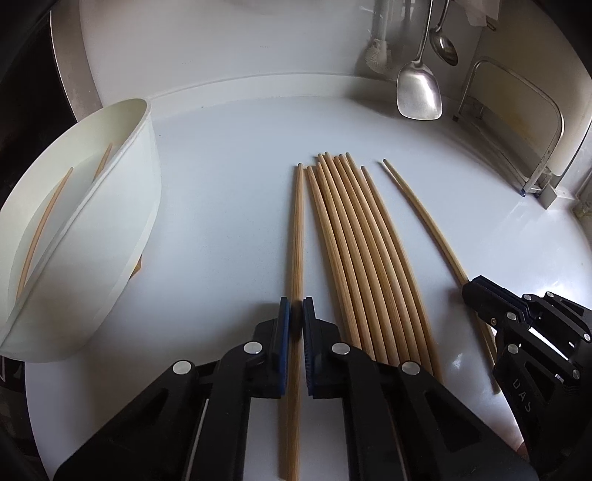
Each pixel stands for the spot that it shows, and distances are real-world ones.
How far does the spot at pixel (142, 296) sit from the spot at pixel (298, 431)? 13.1 centimetres
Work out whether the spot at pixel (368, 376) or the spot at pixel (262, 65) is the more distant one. the spot at pixel (262, 65)
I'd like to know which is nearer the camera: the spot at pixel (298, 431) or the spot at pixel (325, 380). the spot at pixel (325, 380)
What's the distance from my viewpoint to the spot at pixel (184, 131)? 25.1 centimetres
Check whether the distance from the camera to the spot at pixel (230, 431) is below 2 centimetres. nope
